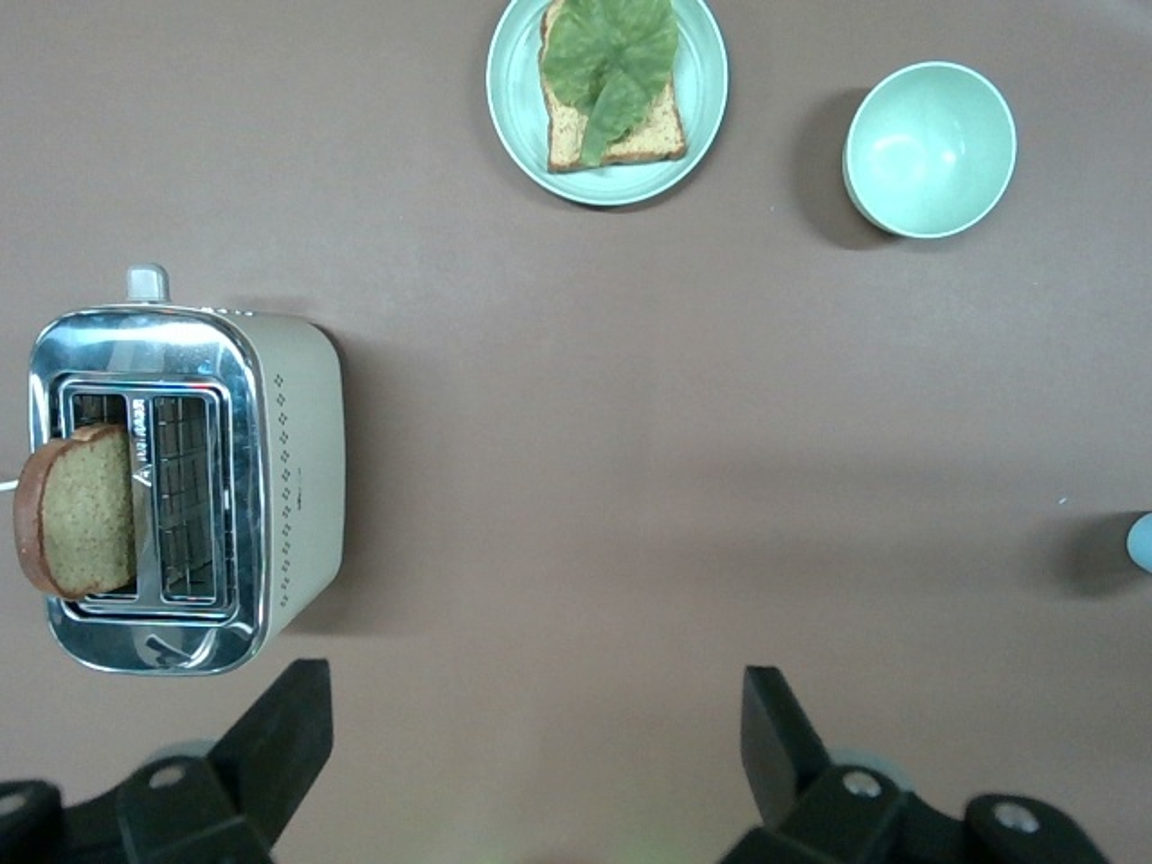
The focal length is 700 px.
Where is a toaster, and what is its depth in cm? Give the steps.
Location: (225, 396)
Endpoints: (181, 307), (198, 673)
Apparent span = sqrt((198 - 181)^2 + (673 - 307)^2) = 366 px
Real span: about 25.0 cm
Distance from the camera = focal length * real span / apparent span = 700 * 25.0 / 366 = 47.8 cm
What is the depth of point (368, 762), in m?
0.67
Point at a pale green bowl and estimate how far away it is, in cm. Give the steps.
Location: (929, 148)
Endpoints: (930, 62), (930, 236)
Apparent span = 236 - 62 = 174 px
Real span: about 13.5 cm
Distance from the camera = focal length * real span / apparent span = 700 * 13.5 / 174 = 54.3 cm
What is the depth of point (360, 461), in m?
0.63
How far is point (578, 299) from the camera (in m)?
0.61
